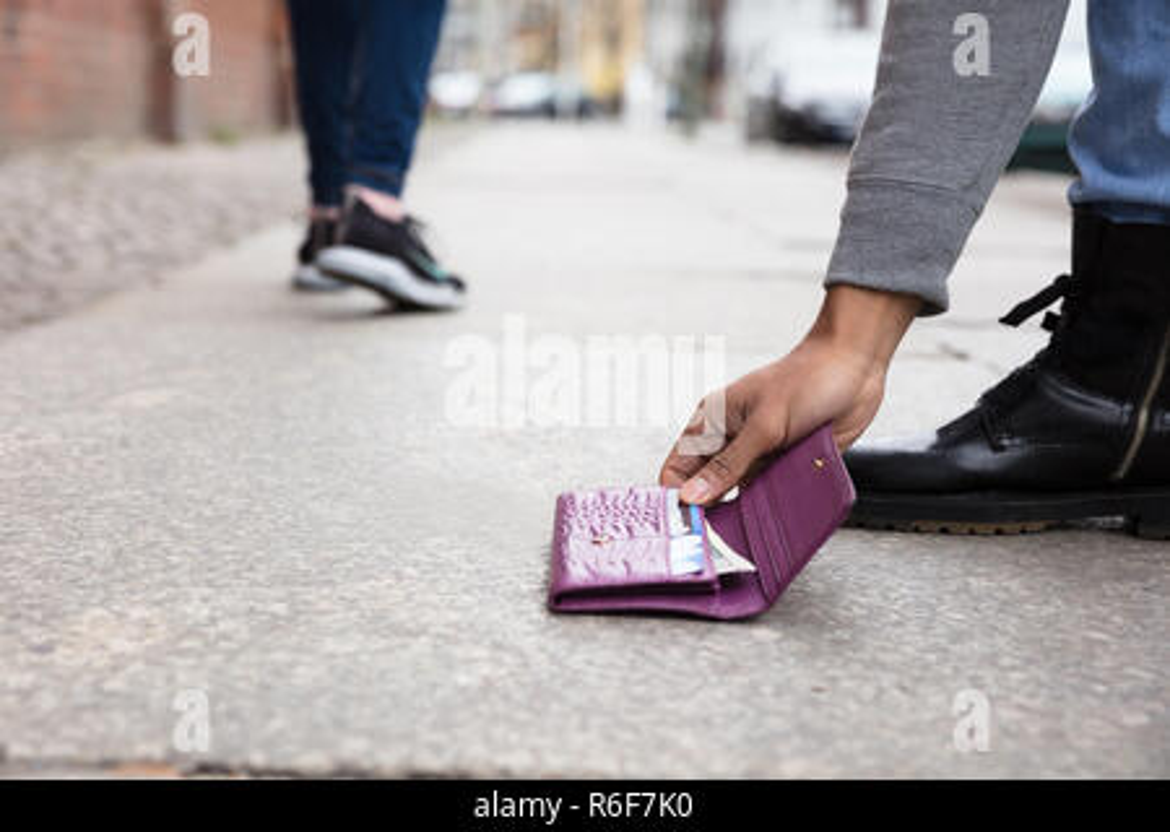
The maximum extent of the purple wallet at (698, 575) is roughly 170 millimetres.
